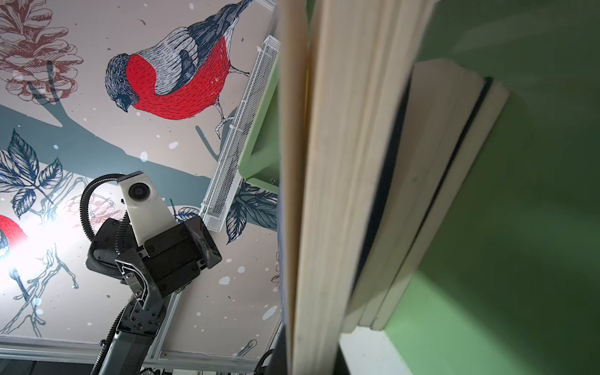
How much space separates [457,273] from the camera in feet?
0.358

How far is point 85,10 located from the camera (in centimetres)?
54.7

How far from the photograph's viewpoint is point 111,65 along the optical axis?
582mm

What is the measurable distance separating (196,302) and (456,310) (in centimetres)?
84.0

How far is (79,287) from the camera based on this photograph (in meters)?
0.685

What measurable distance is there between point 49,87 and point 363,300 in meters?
0.777

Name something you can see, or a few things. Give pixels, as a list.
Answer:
- top book (336, 169)

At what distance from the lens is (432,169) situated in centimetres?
11.3

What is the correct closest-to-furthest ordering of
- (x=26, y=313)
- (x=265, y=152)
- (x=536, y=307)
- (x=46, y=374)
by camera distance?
(x=536, y=307) < (x=265, y=152) < (x=26, y=313) < (x=46, y=374)

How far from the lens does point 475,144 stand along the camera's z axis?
115 mm

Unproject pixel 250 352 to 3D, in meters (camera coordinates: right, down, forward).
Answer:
(-0.179, 0.567, 0.891)

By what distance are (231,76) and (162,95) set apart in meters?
0.174

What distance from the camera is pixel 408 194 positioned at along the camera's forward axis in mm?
113

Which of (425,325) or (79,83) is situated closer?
(425,325)

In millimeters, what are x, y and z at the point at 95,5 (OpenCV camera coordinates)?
(-436, -363, 549)

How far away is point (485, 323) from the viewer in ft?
0.307

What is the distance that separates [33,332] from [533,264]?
3.479 feet

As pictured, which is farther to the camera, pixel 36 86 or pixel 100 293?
pixel 100 293
